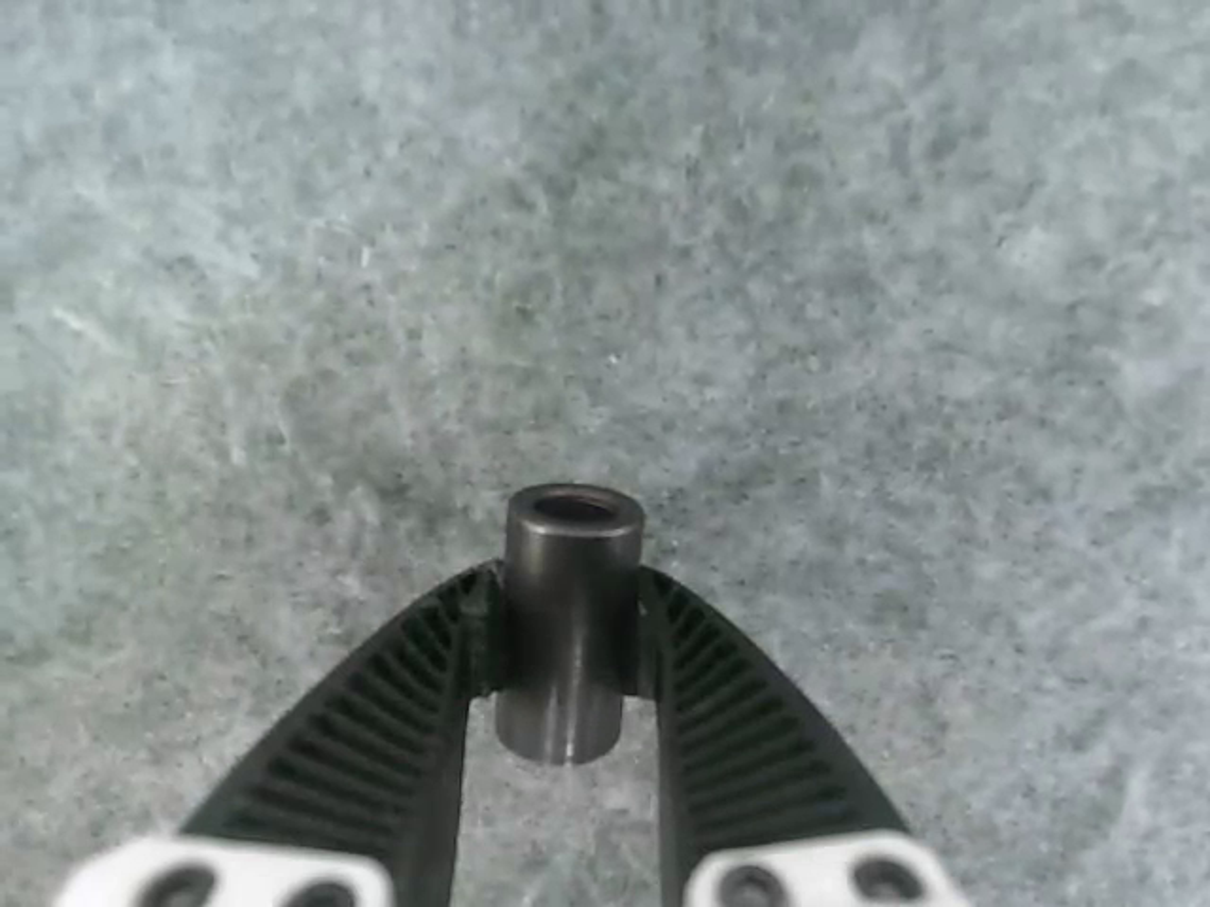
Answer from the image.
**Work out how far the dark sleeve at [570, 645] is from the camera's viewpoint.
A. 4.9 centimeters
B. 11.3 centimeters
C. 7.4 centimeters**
B

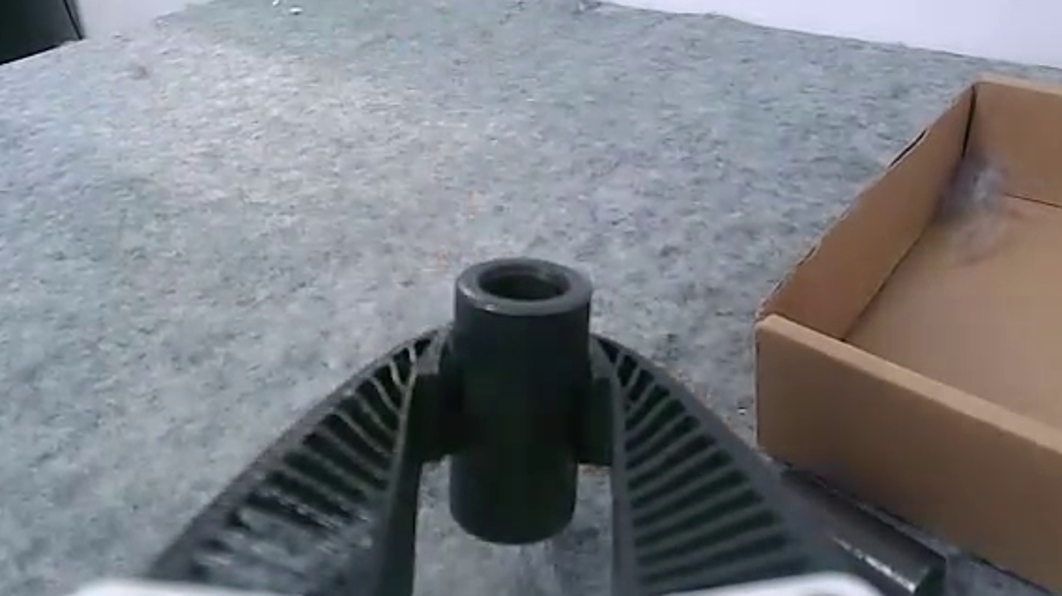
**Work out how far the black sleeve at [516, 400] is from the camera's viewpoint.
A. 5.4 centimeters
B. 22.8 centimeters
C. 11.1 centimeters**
C

